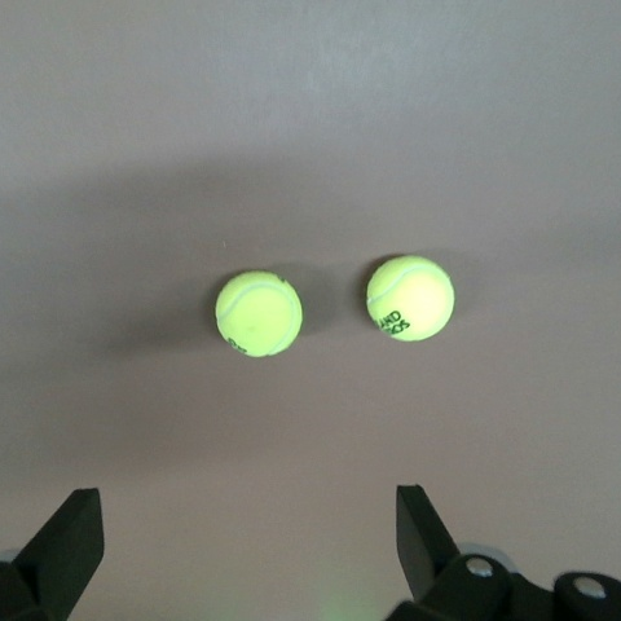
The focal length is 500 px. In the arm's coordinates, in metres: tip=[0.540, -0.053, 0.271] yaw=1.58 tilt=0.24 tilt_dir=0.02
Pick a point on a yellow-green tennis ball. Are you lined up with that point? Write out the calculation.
Yellow-green tennis ball: at (258, 304)
Going straight down, the gripper lands at: (263, 286)
Offset right in the image: about -0.004 m
Offset up in the image: about -0.011 m
Image right, in the arm's axes = (cos(yaw), sin(yaw)) = (cos(1.58), sin(1.58)) = (-0.009, 1.000)
Image up, in the arm's axes = (-sin(yaw), cos(yaw)) = (-1.000, -0.009)
Move = offset right * image right + offset up * image up = -0.004 * (-0.009, 1.000) + (-0.011) * (-1.000, -0.009) = (0.011, -0.004) m
New position = tip + move = (0.540, -0.053) + (0.011, -0.004) = (0.551, -0.057) m
Length of the move = sqrt(0.011^2 + (-0.004)^2) = 0.012 m
Lined up (within 0.02 m)? 0.012 < 0.02, so yes
